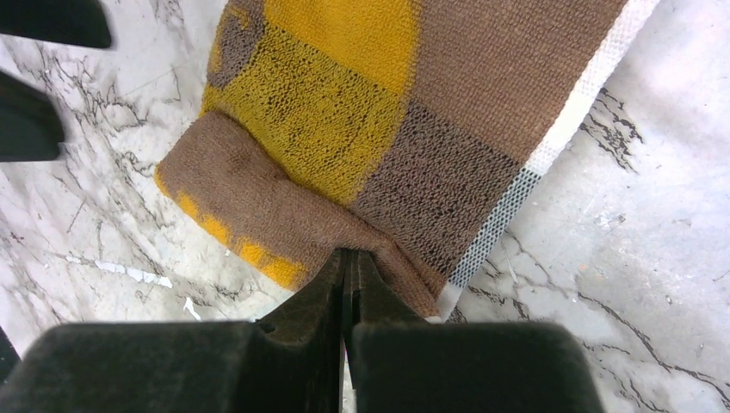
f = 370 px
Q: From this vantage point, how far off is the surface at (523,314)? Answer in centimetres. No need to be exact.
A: I'd say 14 centimetres.
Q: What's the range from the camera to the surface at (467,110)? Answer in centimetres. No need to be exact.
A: 12 centimetres from the camera.
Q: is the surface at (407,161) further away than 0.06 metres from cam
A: yes
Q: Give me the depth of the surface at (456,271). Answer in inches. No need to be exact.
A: Its depth is about 5 inches.
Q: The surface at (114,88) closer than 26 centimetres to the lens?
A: yes
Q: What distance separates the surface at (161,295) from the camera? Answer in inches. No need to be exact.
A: 8 inches.
